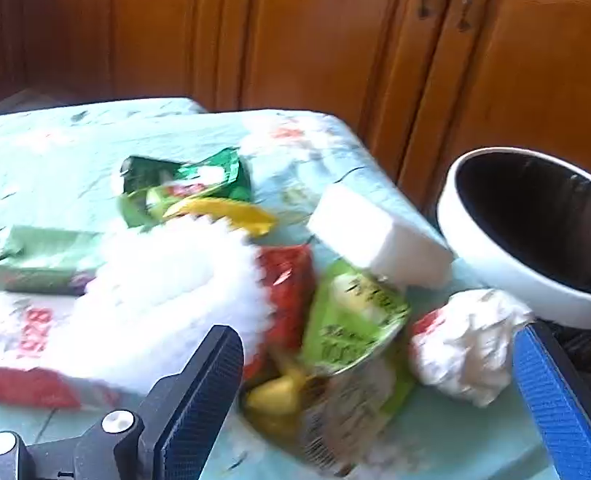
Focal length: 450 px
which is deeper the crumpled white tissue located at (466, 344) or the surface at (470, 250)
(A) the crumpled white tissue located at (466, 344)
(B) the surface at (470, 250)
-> (B)
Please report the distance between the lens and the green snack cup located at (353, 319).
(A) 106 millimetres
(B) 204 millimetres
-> (B)
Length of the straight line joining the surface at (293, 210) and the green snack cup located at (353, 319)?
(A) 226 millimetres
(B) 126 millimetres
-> (B)
